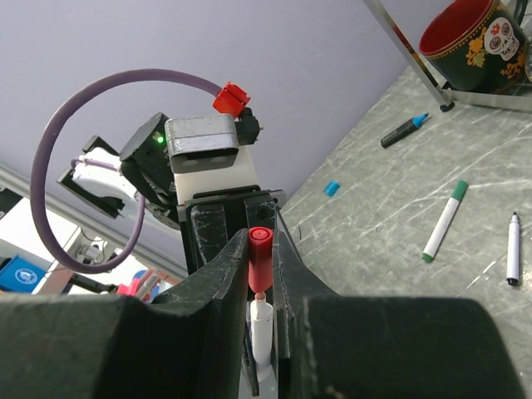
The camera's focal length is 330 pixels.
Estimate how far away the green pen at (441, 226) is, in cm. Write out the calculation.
True size ≈ 12.3 cm
Edge pixels: (425, 261), (463, 181)
Size in the image = √((463 - 425)² + (261 - 181)²) = 89 px
Distance = focal length · true size / size in the image = 330 · 12.3 / 89 = 45.6 cm
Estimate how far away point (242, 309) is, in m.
0.11
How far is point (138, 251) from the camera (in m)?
0.82
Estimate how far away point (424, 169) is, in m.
0.52
